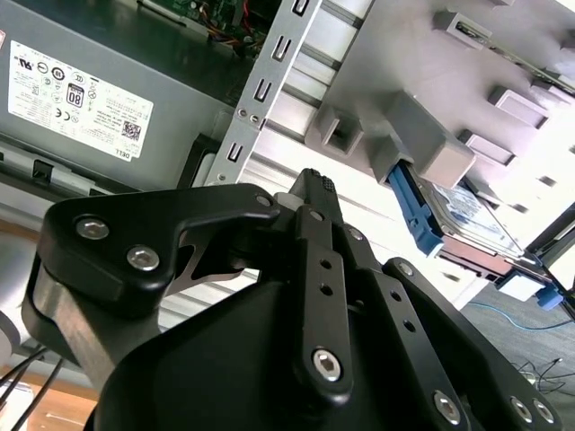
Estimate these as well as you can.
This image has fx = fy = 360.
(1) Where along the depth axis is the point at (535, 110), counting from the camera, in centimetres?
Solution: 33.2 cm, roughly.
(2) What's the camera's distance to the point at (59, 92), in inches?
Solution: Looks like 7.8 in.
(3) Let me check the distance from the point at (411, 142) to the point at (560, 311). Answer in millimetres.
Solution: They're about 1840 mm apart.
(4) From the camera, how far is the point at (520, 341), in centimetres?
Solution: Roughly 172.5 cm.
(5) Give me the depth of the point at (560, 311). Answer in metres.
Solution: It's about 1.612 m away.
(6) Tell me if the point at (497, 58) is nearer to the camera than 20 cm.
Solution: no
